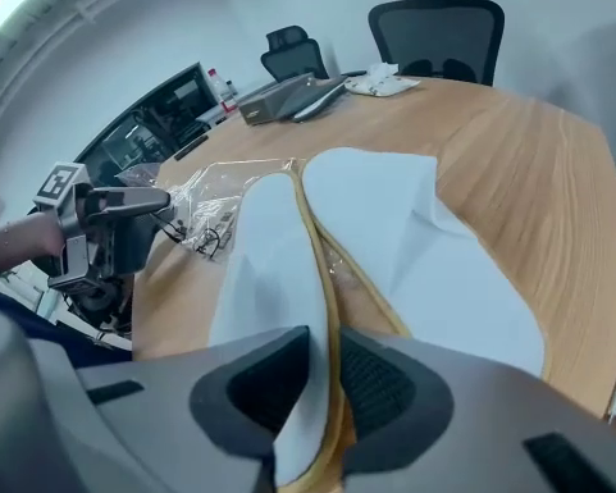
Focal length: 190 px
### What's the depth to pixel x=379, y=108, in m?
about 0.307 metres

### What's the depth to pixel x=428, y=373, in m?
about 0.055 metres

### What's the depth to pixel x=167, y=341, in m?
about 0.161 metres

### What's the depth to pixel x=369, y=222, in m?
about 0.141 metres

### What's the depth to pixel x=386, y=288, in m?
about 0.123 metres

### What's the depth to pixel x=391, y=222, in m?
about 0.135 metres

